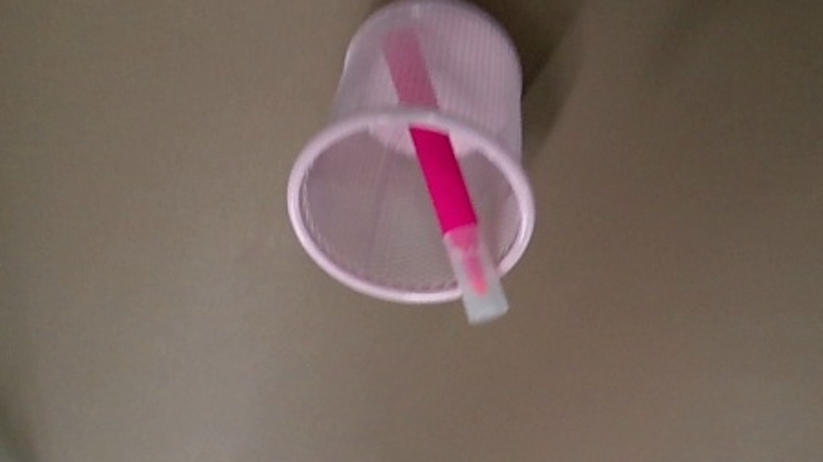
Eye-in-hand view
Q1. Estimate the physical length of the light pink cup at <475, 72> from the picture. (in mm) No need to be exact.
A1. It's about 120 mm long.

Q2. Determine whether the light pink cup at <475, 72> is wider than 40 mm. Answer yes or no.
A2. yes

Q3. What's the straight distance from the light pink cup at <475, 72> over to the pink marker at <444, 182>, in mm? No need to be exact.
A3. Somewhere around 41 mm.

